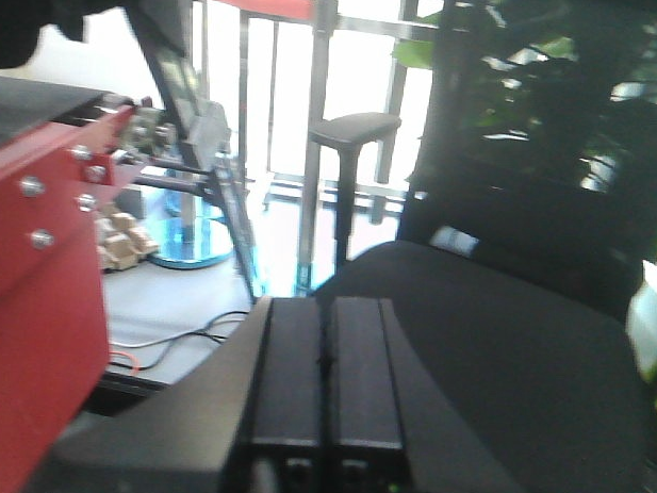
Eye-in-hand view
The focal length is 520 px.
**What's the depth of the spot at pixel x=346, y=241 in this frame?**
Roughly 0.997 m from the viewpoint.

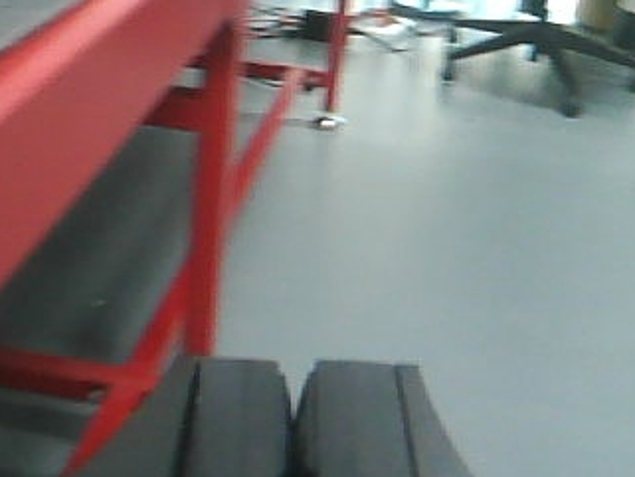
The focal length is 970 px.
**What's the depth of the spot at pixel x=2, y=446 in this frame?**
Roughly 1.352 m from the viewpoint.

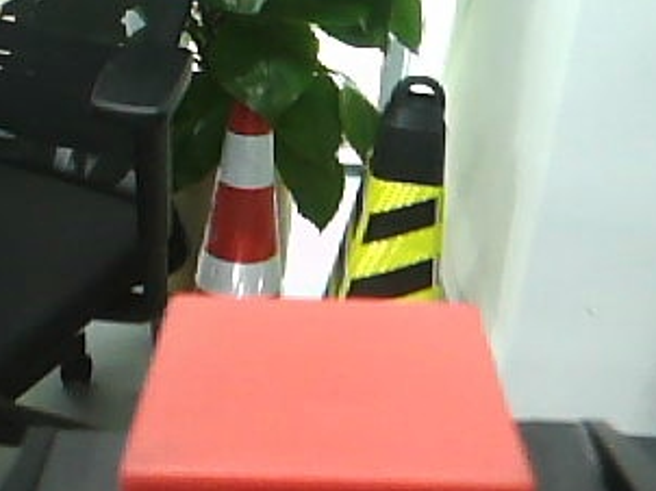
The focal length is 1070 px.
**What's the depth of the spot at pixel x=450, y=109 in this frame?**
Roughly 1.986 m from the viewpoint.

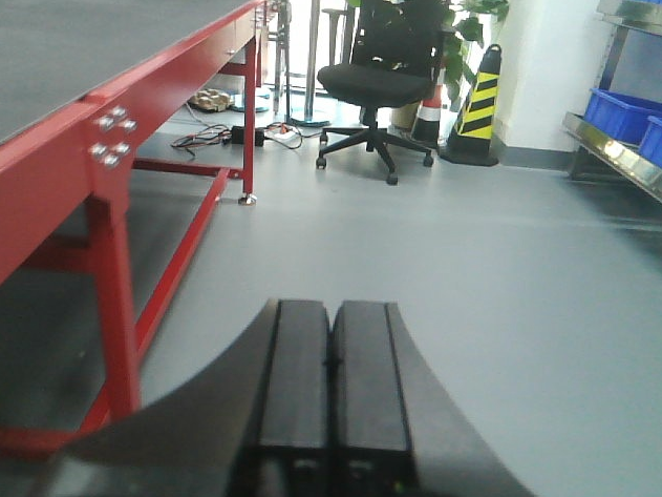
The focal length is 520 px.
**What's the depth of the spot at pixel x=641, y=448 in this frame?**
Roughly 1.247 m from the viewpoint.

